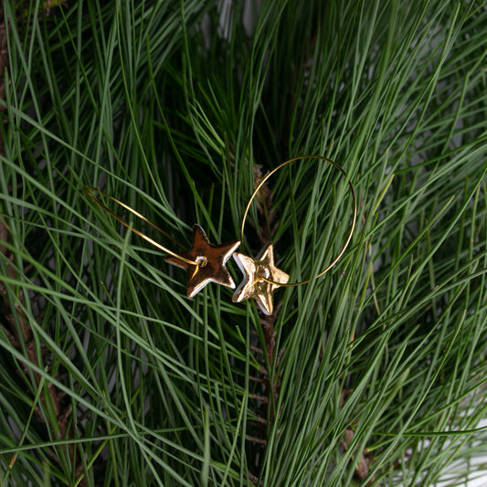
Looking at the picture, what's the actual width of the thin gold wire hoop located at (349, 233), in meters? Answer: 0.031 m.
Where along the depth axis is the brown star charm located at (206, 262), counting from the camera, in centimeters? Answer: 17.7 cm.
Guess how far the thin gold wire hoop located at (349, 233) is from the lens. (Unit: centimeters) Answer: 18.3 cm.
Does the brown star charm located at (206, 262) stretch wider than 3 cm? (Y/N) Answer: N.
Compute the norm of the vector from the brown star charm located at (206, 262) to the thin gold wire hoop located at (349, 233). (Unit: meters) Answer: 0.037 m.
